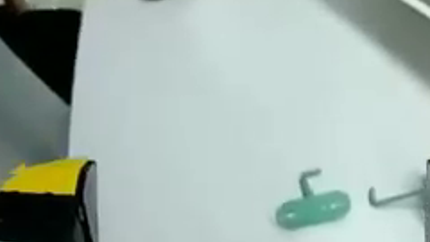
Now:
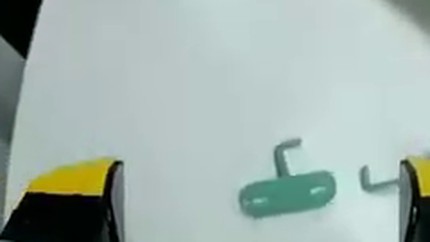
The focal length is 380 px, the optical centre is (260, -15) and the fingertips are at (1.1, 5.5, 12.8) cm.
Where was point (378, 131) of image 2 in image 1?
[383, 160]
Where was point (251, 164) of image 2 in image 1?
[280, 189]
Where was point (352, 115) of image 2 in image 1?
[361, 148]
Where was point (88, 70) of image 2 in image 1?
[132, 116]
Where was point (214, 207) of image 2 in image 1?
[253, 221]
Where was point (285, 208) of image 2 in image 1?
[311, 221]
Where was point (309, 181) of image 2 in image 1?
[328, 199]
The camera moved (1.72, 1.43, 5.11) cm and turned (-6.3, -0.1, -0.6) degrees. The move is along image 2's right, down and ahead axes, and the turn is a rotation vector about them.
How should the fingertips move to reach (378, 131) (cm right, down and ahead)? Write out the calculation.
In image 1: (383, 160)
Lens distortion: too large to triangulate
Depth ≈ 18.9 cm
Right of the camera ≈ 6.4 cm
Down from the camera ≈ 8.0 cm
From the fingertips = (right, down, depth) - fingertips = (6.4, 8.0, 18.9) - (1.1, 5.5, 12.8) = (5.3, 2.5, 6.1) cm
Would closing now pinch that exact spot? no
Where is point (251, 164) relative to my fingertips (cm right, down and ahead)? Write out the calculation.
In image 1: (280, 189)
Lens distortion: too large to triangulate
Depth ≈ 18.2 cm
Right of the camera ≈ -0.4 cm
Down from the camera ≈ 9.3 cm
From the fingertips = (right, down, depth) - fingertips = (-0.4, 9.3, 18.2) - (1.1, 5.5, 12.8) = (-1.5, 3.8, 5.4) cm
Would closing now pinch that exact spot? no
